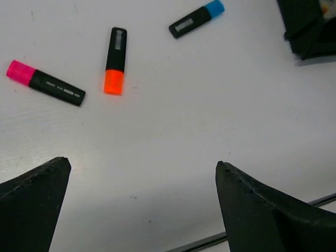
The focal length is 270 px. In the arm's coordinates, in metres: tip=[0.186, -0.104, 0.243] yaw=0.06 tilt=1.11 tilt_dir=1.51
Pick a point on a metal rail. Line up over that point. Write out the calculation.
Metal rail: pixel (207, 243)
Going straight down, the gripper lands at: (107, 182)
Gap right in the image ~ 0.147 m
Gap up in the image ~ -0.086 m
Image right, in the arm's axes = (cos(yaw), sin(yaw)) = (cos(0.06), sin(0.06)) = (0.998, 0.060)
Image up, in the arm's axes = (-sin(yaw), cos(yaw)) = (-0.060, 0.998)
Move = gap right * image right + gap up * image up = 0.147 * (0.998, 0.060) + (-0.086) * (-0.060, 0.998) = (0.152, -0.077) m
Goal = tip + move = (0.186, -0.104) + (0.152, -0.077) = (0.338, -0.181) m
Distance to move = sqrt(0.152**2 + (-0.077)**2) = 0.170 m
Lined up before the move (within 0.02 m)? 0.170 >= 0.02, so no
